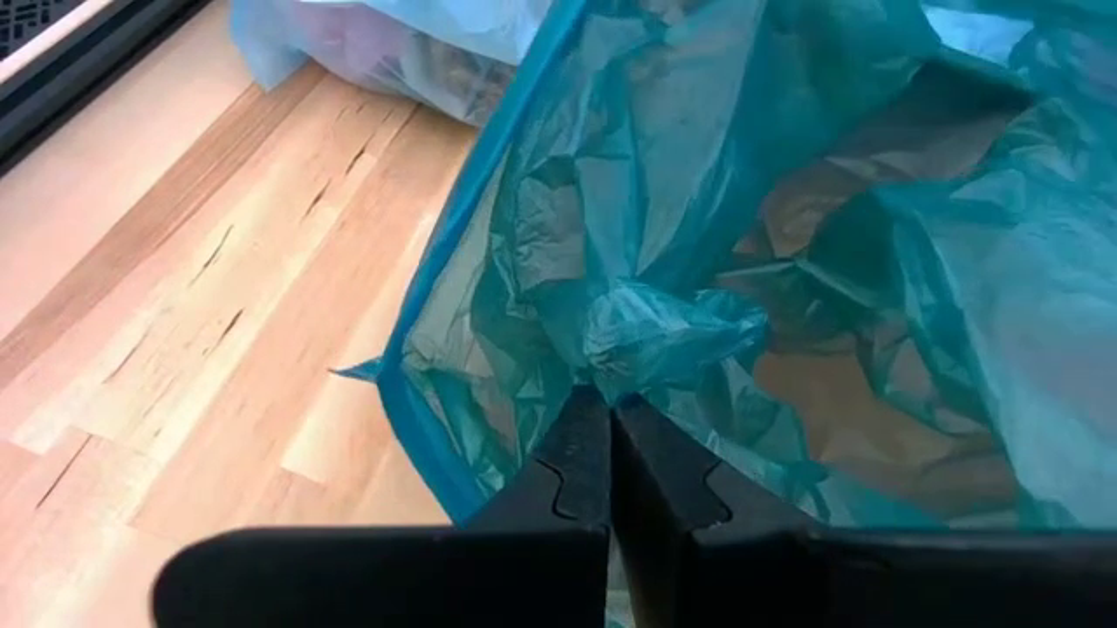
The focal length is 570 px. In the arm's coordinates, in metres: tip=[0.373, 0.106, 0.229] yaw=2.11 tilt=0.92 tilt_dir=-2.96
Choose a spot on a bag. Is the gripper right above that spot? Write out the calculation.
Bag: at (386, 49)
Going straight down, the gripper lands at: (403, 547)
Error right in the image ≈ -0.058 m
Error up in the image ≈ 0.276 m
Image right, in the arm's axes = (cos(yaw), sin(yaw)) = (cos(2.11), sin(2.11)) = (-0.513, 0.858)
Image up, in the arm's axes = (-sin(yaw), cos(yaw)) = (-0.858, -0.513)
Move = error right × image right + error up × image up = -0.058 × (-0.513, 0.858) + 0.276 × (-0.858, -0.513) = (-0.207, -0.191) m
New position = tip + move = (0.373, 0.106) + (-0.207, -0.191) = (0.166, -0.085) m
Distance to move = √((-0.207)² + (-0.191)²) = 0.282 m
Lined up (within 0.02 m)? 0.282 ≥ 0.02, so no
